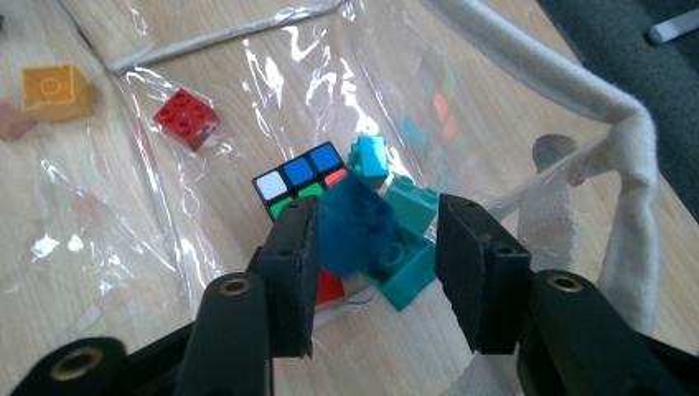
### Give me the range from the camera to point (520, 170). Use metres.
Somewhere near 0.308 metres.

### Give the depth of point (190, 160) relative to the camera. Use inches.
Roughly 10.6 inches.

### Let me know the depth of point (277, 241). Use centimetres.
Its depth is about 7.7 centimetres.

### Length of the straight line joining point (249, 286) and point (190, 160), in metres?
Looks like 0.231 metres.

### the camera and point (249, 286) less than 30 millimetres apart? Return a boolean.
false

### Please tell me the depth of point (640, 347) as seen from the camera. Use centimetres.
It's 5.1 centimetres away.

